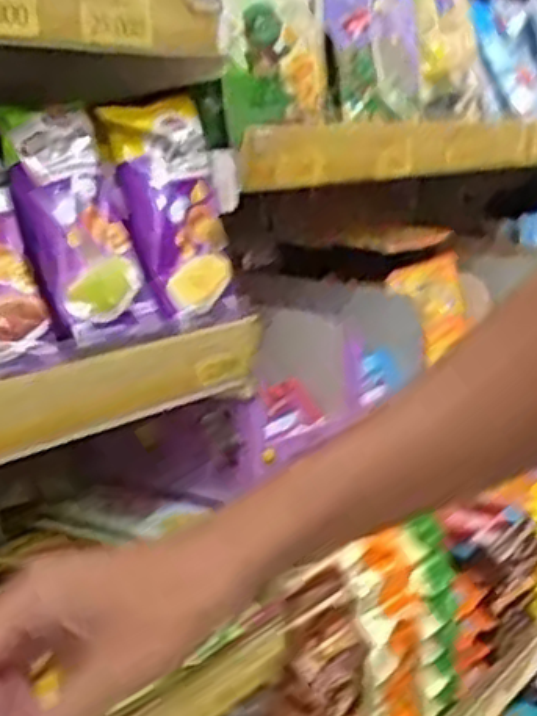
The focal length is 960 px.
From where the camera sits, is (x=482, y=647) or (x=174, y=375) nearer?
(x=174, y=375)

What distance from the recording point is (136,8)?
0.52m

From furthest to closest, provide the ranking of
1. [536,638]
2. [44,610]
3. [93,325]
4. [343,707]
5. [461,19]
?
[536,638] → [461,19] → [343,707] → [93,325] → [44,610]

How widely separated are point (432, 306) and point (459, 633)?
0.931 feet

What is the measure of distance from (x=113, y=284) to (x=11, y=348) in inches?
2.76

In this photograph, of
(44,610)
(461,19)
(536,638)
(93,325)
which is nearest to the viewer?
(44,610)

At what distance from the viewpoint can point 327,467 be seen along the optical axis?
435mm

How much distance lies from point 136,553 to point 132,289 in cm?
18.1

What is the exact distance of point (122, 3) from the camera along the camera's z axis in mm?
517

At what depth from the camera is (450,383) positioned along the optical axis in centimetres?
45.0

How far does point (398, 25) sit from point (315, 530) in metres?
0.47

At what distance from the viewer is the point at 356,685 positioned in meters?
0.71

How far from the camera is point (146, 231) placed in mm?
569

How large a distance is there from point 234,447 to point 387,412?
0.774ft

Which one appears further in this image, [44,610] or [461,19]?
[461,19]

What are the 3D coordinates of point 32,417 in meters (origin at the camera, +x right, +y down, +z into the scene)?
(-0.119, 0.030, 0.497)

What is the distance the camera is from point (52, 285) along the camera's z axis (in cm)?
53.3

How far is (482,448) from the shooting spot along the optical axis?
0.44 meters

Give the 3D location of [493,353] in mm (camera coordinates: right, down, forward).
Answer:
(107, -2, 452)

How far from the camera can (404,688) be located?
2.494ft

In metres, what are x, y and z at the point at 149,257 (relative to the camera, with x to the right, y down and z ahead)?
(-0.069, -0.059, 0.567)

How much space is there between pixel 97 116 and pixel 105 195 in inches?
1.82
